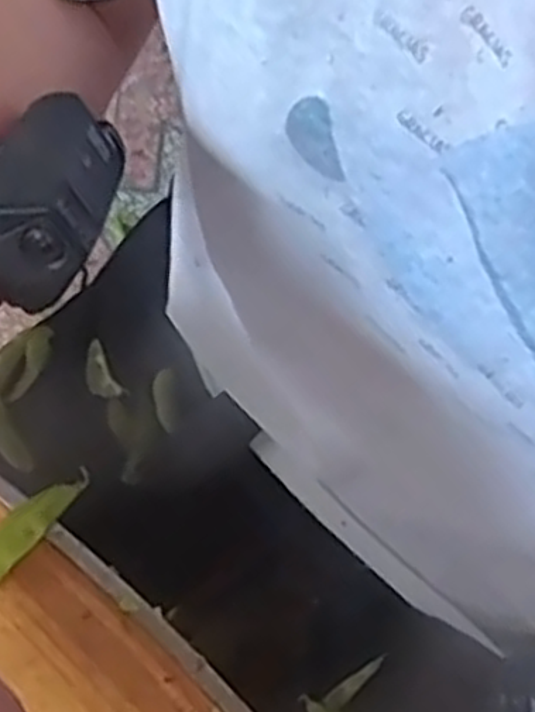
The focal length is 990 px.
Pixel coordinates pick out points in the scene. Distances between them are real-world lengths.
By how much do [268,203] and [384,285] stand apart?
42 mm

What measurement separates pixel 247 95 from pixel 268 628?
0.32 m

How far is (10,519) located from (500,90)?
0.17 metres

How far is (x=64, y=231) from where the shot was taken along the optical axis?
253 mm

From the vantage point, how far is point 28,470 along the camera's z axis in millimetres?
495

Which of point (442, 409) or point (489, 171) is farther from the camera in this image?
point (442, 409)

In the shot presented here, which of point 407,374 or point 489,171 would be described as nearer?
point 489,171

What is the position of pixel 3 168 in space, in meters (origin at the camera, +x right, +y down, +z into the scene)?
(-0.069, -0.049, 0.265)

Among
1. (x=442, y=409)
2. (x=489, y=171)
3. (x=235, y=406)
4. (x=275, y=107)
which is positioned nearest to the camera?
(x=489, y=171)

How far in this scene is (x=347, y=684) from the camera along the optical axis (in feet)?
1.50

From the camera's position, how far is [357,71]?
252 millimetres

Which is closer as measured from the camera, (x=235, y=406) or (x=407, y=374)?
(x=407, y=374)

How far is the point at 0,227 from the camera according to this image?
0.830 feet

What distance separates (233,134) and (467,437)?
116mm

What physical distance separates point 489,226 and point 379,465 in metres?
0.14

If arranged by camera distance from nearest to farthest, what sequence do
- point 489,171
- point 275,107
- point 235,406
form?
point 489,171 → point 275,107 → point 235,406

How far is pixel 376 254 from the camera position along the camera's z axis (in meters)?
0.28

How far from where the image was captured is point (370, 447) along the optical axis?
35.8 centimetres

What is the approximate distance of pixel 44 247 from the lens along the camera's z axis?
0.25m

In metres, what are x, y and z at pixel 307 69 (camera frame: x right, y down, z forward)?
(0.010, -0.072, 0.258)

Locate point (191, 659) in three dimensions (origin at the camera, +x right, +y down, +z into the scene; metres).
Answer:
(-0.022, 0.087, 0.277)

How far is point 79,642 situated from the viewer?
278 millimetres
